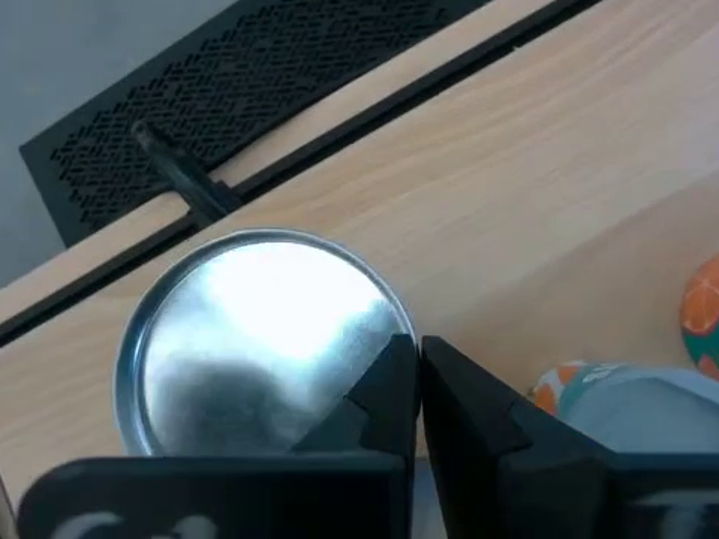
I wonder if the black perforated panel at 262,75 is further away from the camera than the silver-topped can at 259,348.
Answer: yes
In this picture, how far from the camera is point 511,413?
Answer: Around 7 centimeters.
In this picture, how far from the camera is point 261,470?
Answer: It's about 4 centimeters away.
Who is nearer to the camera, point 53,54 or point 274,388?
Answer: Closer: point 274,388
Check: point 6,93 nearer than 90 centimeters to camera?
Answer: no
